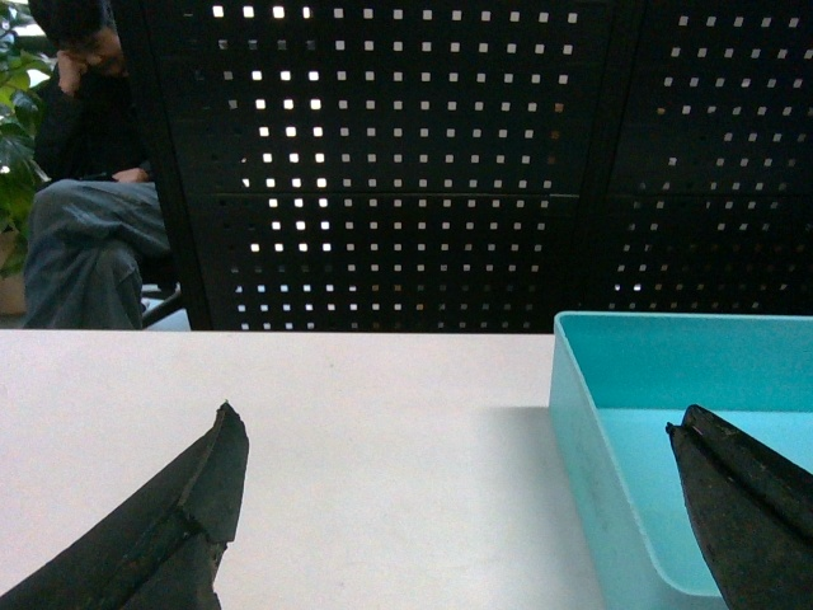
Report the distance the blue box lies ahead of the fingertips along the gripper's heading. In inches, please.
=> 4.6 in
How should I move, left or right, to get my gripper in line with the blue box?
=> right
